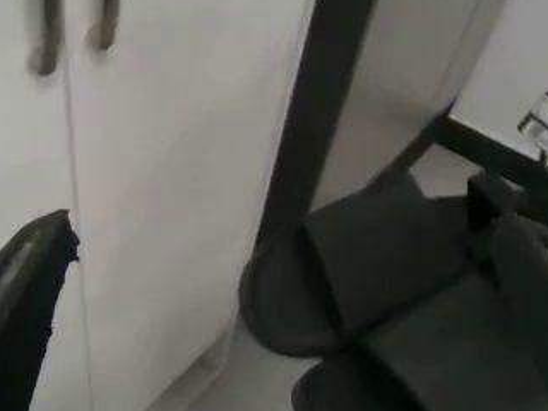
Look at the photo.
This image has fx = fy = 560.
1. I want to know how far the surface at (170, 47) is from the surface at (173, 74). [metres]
approx 0.017 metres
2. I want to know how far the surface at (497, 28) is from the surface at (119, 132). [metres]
approx 1.258 metres
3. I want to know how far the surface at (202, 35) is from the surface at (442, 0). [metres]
approx 0.599 metres
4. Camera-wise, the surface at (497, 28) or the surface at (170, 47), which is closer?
Should be the surface at (170, 47).
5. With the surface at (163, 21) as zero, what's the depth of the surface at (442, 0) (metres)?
The surface at (442, 0) sits 0.531 metres further back.
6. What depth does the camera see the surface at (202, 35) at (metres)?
The surface at (202, 35) sits about 0.333 metres away.
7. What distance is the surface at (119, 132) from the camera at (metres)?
It's 0.296 metres away.
